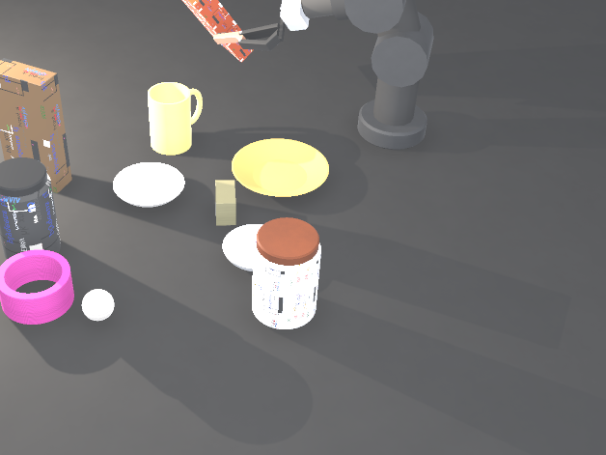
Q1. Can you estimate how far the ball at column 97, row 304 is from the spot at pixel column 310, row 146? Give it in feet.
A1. In the real scene, the spot at pixel column 310, row 146 and the ball at column 97, row 304 are separated by 1.6 feet, point to point.

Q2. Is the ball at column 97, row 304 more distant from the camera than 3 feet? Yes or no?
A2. yes

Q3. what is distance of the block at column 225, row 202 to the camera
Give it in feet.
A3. Judging by eye, the block at column 225, row 202 is 4.4 feet from the camera.

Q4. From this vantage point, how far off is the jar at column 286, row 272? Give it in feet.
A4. The image puts the jar at column 286, row 272 at a depth of 3.7 feet.

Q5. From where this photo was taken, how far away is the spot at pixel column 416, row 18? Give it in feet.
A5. In camera coordinates, the spot at pixel column 416, row 18 has a depth of 4.7 feet.

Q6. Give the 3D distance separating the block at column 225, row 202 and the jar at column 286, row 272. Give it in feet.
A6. The actual distance between the block at column 225, row 202 and the jar at column 286, row 272 is close to 0.8 feet.

